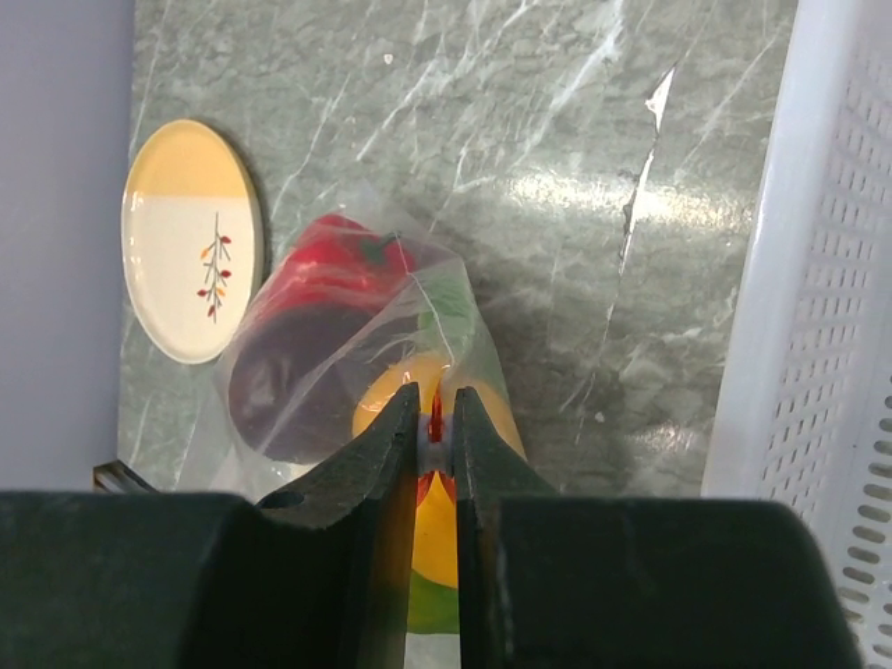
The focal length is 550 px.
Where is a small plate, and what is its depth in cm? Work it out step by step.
Location: (193, 236)
Edges: (193, 120), (193, 364)
Apparent span = 364 - 120 = 244 px
Physical span: about 20.9 cm
Distance = focal length * physical span / apparent span = 550 * 20.9 / 244 = 47.1 cm
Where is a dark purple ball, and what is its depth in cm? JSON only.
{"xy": [285, 383], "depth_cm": 23.7}
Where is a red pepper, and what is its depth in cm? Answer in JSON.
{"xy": [328, 271], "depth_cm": 27.9}
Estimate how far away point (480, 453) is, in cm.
9.6
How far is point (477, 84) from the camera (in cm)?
31.5
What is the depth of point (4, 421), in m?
0.546
